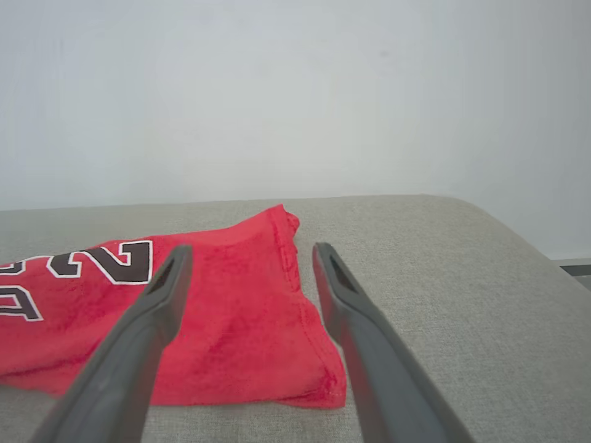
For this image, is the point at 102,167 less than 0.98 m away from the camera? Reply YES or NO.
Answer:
YES
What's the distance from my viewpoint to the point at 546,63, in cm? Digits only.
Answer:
61.2
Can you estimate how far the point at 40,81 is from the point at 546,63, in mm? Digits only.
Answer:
971
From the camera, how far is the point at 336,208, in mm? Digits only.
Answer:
458
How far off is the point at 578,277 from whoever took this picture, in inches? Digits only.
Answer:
35.8
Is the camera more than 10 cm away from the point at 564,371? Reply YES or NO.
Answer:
YES
